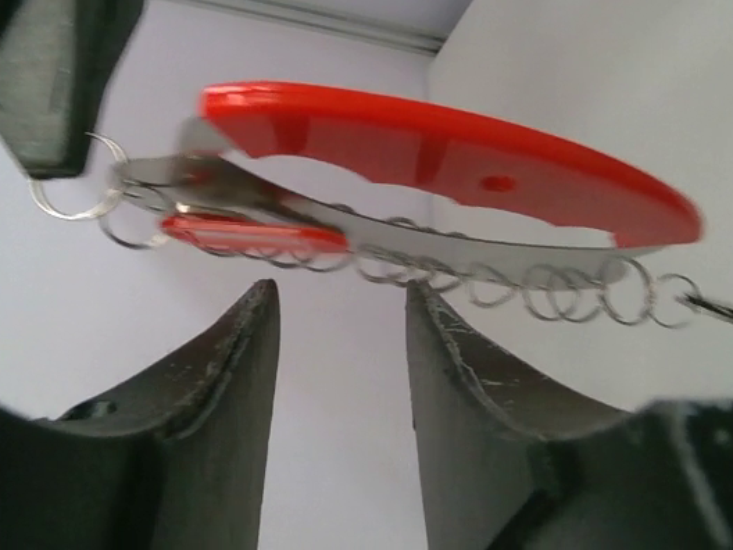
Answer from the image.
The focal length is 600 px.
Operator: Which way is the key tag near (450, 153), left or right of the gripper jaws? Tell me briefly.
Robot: Easy: right.
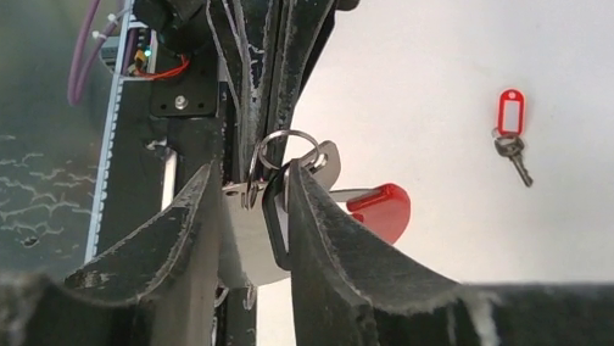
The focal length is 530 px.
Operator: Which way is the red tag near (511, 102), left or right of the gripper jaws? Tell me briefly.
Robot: Easy: right.
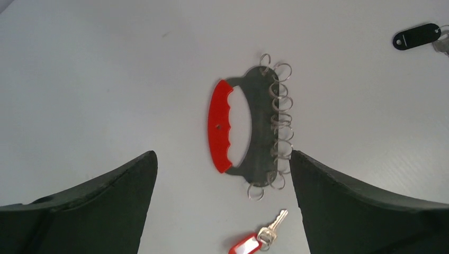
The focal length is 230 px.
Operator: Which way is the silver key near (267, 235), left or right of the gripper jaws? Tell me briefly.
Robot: Easy: right.
